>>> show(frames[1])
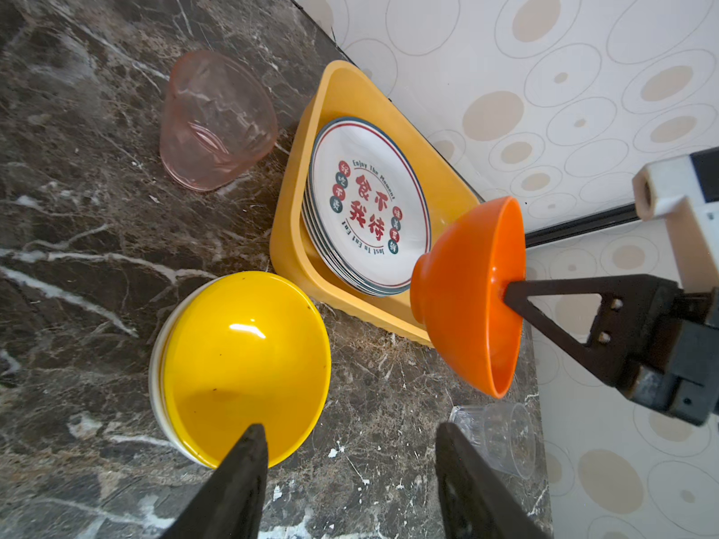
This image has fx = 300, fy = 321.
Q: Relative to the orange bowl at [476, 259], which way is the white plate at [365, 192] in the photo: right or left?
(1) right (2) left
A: (2)
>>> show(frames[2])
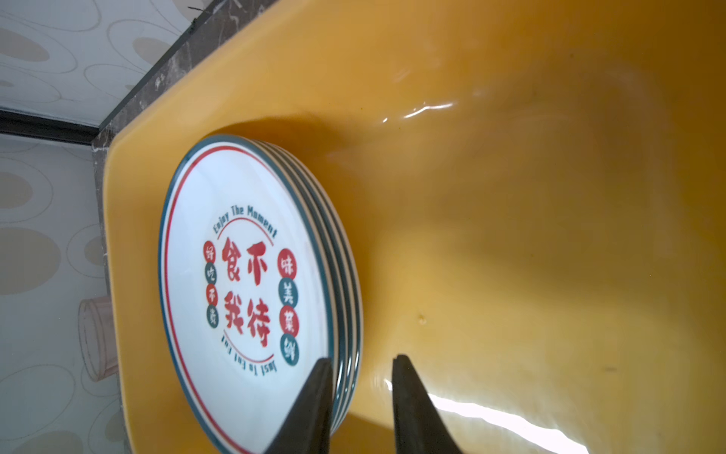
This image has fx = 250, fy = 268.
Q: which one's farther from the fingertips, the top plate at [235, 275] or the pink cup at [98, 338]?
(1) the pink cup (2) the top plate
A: (1)
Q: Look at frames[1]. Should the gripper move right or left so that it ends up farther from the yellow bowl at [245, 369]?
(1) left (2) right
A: (2)
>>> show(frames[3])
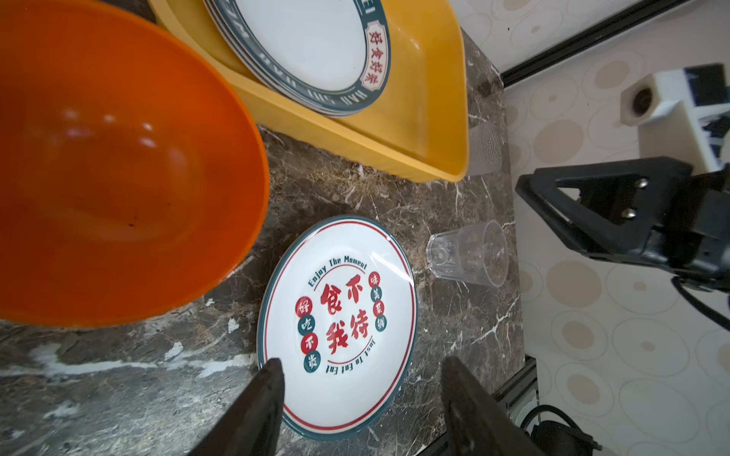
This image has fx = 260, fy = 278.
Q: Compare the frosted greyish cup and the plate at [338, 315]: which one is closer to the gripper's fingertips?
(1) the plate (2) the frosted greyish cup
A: (1)
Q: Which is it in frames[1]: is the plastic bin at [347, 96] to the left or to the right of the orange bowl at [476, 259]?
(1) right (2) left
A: (2)
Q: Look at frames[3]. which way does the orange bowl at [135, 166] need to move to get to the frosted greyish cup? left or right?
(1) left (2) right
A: (2)
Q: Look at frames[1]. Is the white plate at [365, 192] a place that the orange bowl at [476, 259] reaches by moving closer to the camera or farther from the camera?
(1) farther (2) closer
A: (1)
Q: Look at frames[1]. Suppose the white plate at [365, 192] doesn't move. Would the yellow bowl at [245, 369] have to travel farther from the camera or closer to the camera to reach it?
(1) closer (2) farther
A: (2)
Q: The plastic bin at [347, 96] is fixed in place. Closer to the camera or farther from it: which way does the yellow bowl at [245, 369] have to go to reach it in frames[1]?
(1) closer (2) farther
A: (2)
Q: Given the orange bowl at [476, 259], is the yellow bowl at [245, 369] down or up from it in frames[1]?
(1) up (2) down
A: (2)
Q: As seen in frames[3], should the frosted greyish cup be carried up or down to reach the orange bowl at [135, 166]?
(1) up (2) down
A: (1)
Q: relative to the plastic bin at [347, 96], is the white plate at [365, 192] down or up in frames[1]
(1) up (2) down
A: (2)
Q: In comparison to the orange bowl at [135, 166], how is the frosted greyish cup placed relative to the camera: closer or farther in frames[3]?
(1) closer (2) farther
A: (2)
